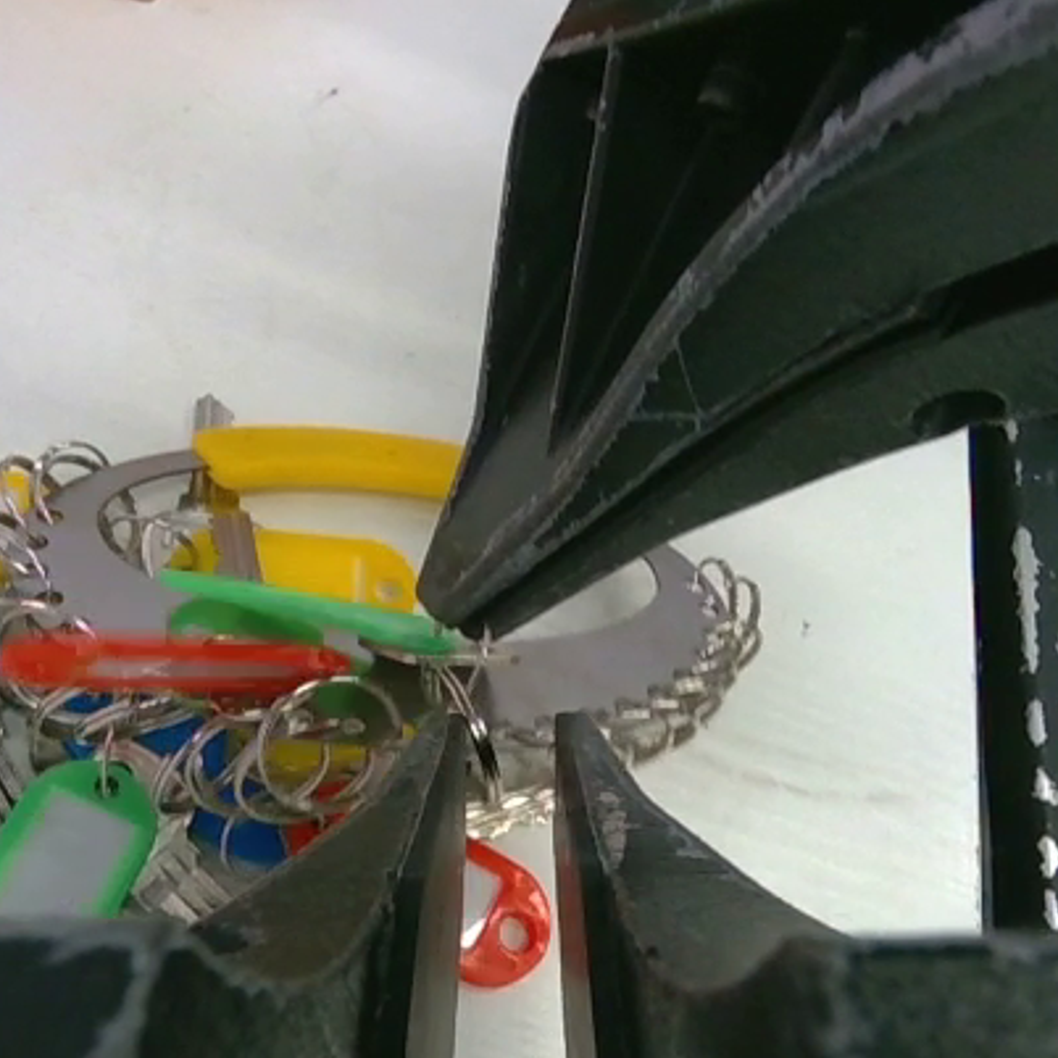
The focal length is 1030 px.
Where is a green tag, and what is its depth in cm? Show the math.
Pixel: (340, 617)
Endpoints: (162, 571), (458, 645)
Size in pixels = sqrt((458 - 162)**2 + (645 - 571)**2) = 305 px
Actual size ~ 5.3 cm
Depth = focal length * actual size / size in pixels = 1030 * 5.3 / 305 = 17.9 cm
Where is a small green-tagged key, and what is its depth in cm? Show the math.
Pixel: (67, 859)
Endpoints: (6, 823), (128, 895)
Size in pixels = sqrt((128 - 6)**2 + (895 - 823)**2) = 142 px
Actual size ~ 2.2 cm
Depth = focal length * actual size / size in pixels = 1030 * 2.2 / 142 = 16.0 cm
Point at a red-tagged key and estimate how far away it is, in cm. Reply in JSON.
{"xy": [90, 661], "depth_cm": 15.7}
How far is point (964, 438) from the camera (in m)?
0.29
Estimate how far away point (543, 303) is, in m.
0.15
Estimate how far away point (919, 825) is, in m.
0.21
